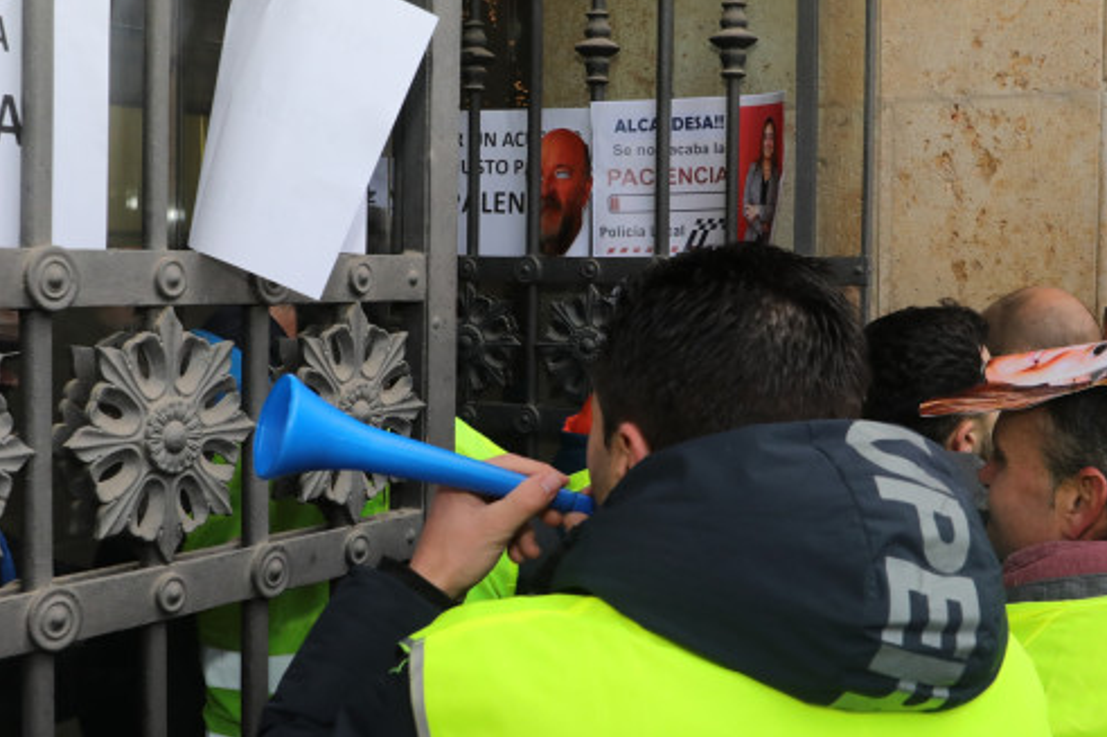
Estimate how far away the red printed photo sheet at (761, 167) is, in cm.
371.3
